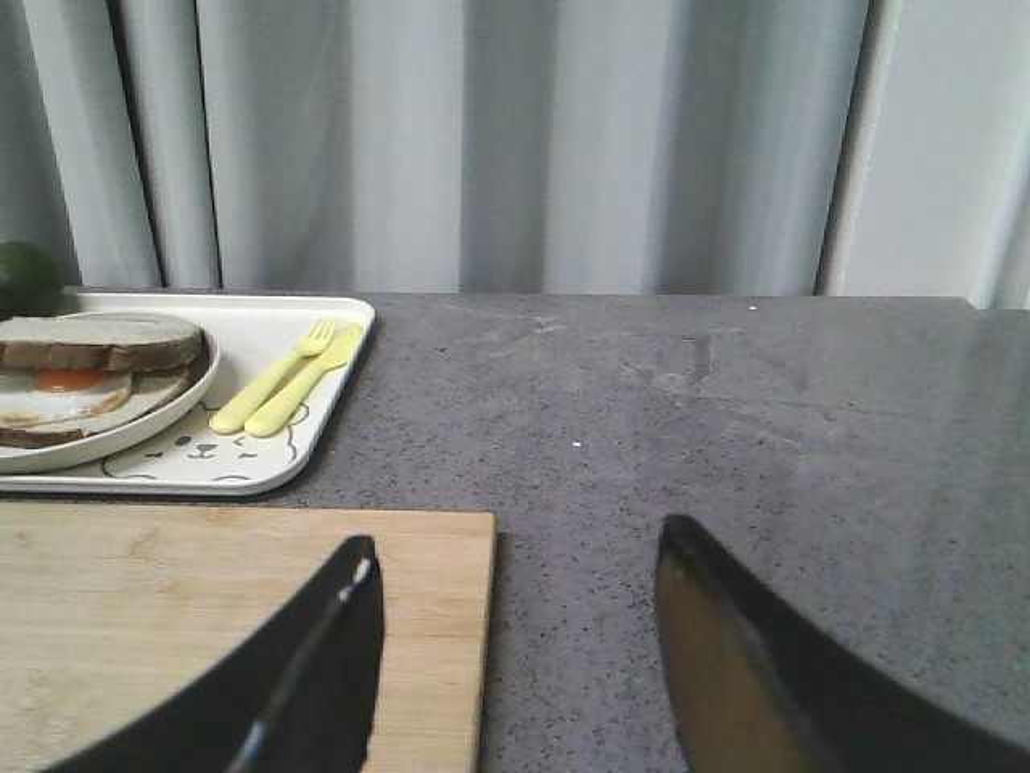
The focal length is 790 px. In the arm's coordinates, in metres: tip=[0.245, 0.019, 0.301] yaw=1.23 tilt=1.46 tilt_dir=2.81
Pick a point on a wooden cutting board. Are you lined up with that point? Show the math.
Wooden cutting board: pixel (210, 620)
Where the gripper would land, going straight down: below the image
Error right in the image ≈ -0.143 m
Error up in the image ≈ 0.169 m
Image right, in the arm's axes = (cos(yaw), sin(yaw)) = (cos(1.23), sin(1.23)) = (0.334, 0.942)
Image up, in the arm's axes = (-sin(yaw), cos(yaw)) = (-0.942, 0.334)
Move = error right · image right + error up · image up = -0.143 · (0.334, 0.942) + 0.169 · (-0.942, 0.334) = (-0.207, -0.078) m
Target = tip + move = (0.245, 0.019) + (-0.207, -0.078) = (0.038, -0.059) m
Length of the move = √((-0.207)² + (-0.078)²) = 0.221 m
Lined up (within 0.02 m)? 0.221 ≥ 0.02, so no
